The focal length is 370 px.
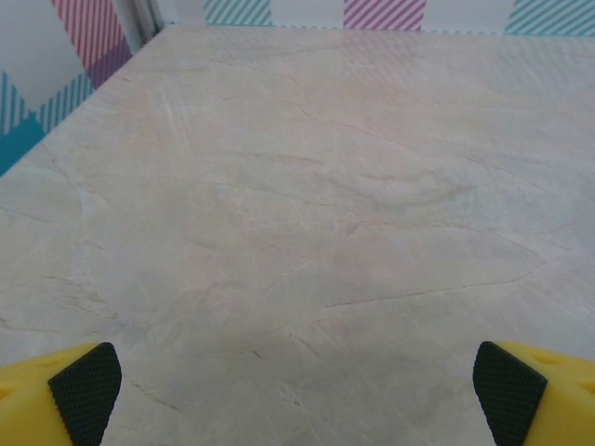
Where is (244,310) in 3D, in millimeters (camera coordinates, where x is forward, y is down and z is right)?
(182, 43, -24)

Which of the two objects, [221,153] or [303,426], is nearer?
[303,426]

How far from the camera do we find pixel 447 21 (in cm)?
38.9

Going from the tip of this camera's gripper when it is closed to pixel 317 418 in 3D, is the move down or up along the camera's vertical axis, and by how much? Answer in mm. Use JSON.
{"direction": "down", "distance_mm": 44}

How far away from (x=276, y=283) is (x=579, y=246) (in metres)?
0.165

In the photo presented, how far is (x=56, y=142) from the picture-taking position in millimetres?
289

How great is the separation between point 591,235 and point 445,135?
111 millimetres

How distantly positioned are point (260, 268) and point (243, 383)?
0.060 meters

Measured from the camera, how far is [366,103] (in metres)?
0.299

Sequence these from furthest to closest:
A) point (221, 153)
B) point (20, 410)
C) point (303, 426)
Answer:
1. point (221, 153)
2. point (303, 426)
3. point (20, 410)

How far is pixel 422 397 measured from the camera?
0.151 metres

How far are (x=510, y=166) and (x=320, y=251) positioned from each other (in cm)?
14.4

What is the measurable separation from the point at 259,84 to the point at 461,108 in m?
0.173

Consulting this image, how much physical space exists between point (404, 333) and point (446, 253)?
55mm

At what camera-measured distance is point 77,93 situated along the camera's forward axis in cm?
38.9

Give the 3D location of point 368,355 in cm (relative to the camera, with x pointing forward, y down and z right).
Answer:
(16.4, 5.9, 3.4)

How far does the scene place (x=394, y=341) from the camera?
0.550ft

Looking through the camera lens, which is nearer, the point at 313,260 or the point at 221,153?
the point at 313,260

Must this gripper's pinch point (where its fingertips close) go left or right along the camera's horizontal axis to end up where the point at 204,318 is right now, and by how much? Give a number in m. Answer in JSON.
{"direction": "left", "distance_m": 0.045}

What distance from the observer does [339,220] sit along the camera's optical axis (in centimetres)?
21.8

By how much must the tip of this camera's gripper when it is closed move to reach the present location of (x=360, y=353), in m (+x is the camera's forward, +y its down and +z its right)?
(0.072, 0.023, 0.030)

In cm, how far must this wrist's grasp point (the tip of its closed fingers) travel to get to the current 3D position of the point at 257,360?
7.9

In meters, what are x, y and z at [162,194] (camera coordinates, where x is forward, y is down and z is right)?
(0.242, -0.020, -0.086)

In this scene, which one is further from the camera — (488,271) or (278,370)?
(488,271)

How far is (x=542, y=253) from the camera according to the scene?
0.194 meters

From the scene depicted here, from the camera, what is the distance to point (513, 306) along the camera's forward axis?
175 millimetres

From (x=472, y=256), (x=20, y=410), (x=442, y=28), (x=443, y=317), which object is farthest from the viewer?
(x=442, y=28)
